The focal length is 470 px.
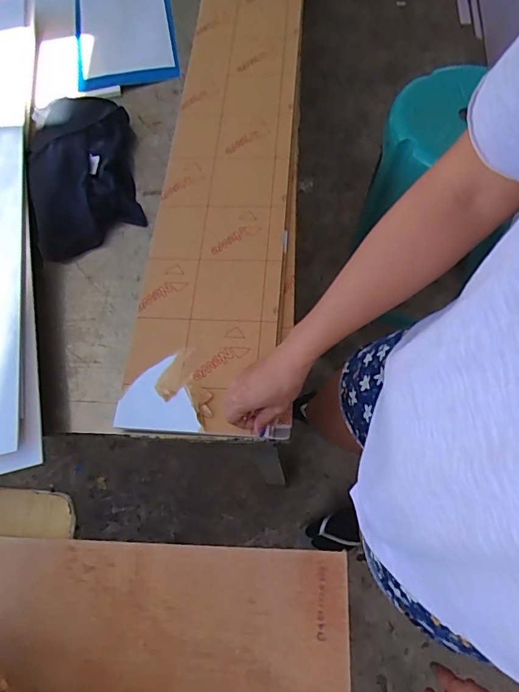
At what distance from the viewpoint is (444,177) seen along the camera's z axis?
38.1 cm

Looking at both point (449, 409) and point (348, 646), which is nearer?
point (449, 409)

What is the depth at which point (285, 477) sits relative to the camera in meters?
1.327

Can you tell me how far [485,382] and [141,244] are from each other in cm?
61.0

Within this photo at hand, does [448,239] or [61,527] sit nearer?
[448,239]

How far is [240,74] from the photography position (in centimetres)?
90.1

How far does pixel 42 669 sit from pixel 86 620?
0.198 feet

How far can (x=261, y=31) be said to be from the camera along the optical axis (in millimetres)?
957

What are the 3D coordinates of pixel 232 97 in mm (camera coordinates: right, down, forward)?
(-50, -458, 872)

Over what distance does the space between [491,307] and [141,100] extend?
34.51 inches

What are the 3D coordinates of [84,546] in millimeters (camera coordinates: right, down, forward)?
(-209, 240, 565)

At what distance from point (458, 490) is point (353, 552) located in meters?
1.027

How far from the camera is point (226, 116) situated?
2.794 feet

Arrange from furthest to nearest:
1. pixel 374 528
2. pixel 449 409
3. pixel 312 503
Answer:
pixel 312 503 > pixel 374 528 > pixel 449 409

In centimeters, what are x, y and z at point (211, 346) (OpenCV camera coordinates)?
(-6.6, 0.0, 64.7)

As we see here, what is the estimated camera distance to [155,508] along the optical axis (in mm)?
1336

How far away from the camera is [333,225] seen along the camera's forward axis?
1.656 metres

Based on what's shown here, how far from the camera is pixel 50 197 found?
0.782m

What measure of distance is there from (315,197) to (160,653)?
5.198 ft

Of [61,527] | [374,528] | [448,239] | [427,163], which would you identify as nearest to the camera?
[448,239]

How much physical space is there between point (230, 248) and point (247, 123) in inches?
10.73

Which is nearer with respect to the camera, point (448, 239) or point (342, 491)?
point (448, 239)

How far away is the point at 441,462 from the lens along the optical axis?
1.039ft
